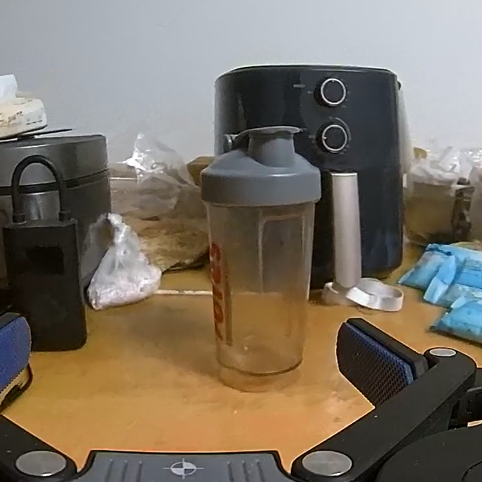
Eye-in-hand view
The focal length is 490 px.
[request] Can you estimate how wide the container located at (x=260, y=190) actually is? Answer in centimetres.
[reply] 7.9 centimetres
